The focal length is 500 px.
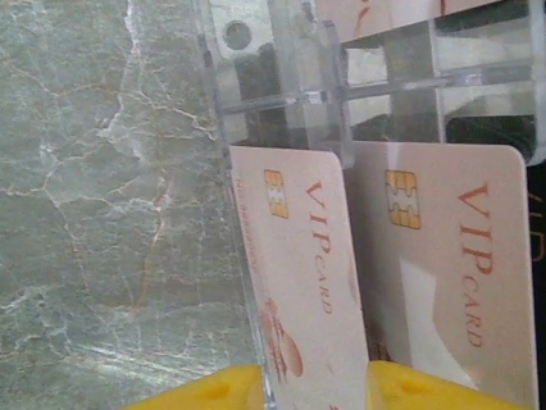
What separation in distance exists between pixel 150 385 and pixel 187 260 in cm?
4.3

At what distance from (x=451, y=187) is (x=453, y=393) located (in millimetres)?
31

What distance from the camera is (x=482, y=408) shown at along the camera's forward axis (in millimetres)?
70

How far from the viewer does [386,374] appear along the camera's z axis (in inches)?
3.24

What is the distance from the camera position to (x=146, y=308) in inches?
6.07

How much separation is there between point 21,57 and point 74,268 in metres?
0.061

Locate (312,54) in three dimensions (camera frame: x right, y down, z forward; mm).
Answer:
(10, -40, 132)

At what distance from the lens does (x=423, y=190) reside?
8.2cm

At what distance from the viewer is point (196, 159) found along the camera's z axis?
14.3 centimetres

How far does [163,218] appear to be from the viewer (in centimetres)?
14.8

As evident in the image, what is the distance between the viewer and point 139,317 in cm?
15.5

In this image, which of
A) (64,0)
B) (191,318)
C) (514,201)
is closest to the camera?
(514,201)

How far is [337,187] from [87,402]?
0.395 feet

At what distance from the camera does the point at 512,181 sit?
0.066m

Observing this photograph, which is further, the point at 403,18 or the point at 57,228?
the point at 57,228

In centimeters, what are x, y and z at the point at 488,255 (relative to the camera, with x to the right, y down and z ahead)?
(3.2, 0.8, 7.2)

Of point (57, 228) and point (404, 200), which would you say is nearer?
point (404, 200)

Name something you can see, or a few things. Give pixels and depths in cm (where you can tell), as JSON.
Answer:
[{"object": "credit cards", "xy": [460, 264], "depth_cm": 7.8}, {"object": "clear stand", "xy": [281, 85]}]
